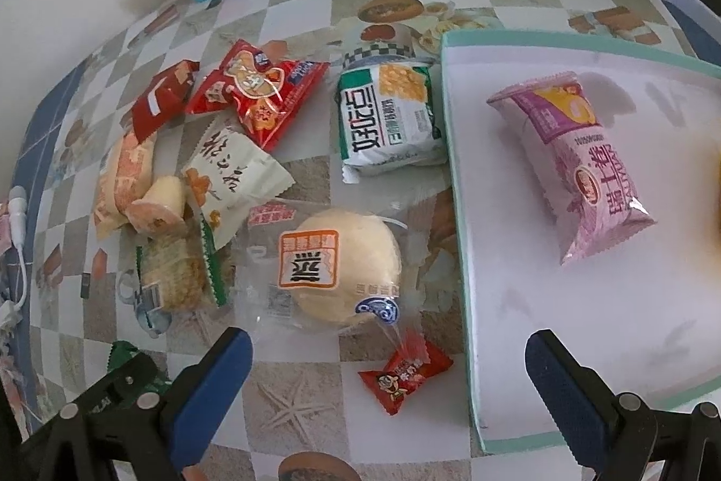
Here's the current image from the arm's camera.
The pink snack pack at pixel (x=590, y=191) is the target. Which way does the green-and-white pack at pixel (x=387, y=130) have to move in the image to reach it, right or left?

Right.

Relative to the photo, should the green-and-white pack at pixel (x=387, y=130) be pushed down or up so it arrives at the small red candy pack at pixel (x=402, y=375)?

Down.

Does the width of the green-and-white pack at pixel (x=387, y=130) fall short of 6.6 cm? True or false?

True.

